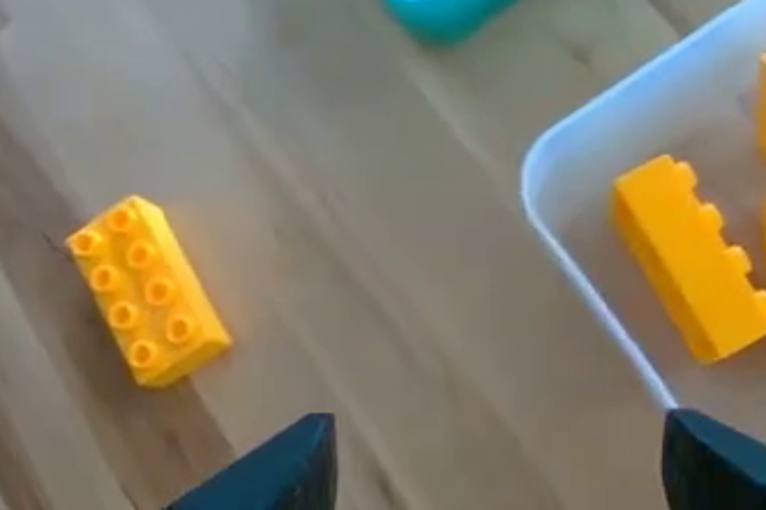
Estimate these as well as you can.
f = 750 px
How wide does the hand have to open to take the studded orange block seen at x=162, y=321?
Around 0.035 metres
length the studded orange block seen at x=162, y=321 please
Around 0.066 metres
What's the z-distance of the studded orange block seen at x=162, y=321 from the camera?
Around 0.267 metres
